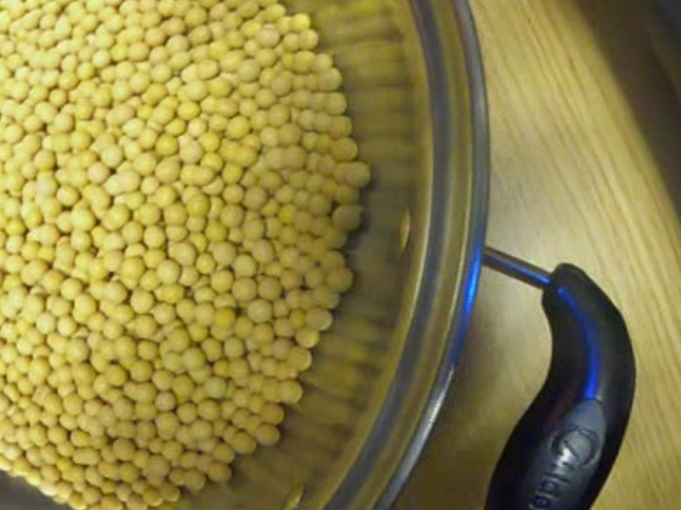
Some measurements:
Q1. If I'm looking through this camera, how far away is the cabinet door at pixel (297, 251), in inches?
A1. can't see any cabinet door

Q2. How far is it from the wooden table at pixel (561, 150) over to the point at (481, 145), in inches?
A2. 2.6 in

